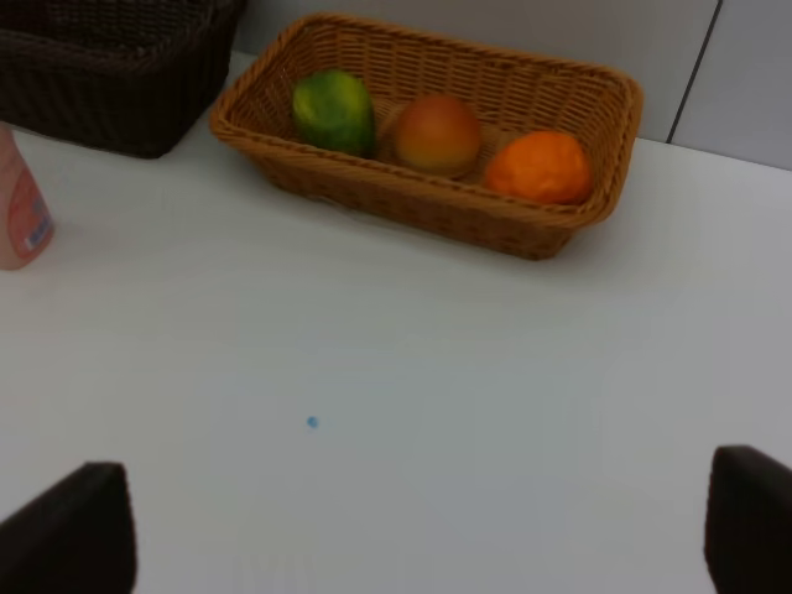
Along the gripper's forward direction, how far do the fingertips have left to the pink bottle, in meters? 0.378
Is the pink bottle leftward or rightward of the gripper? left
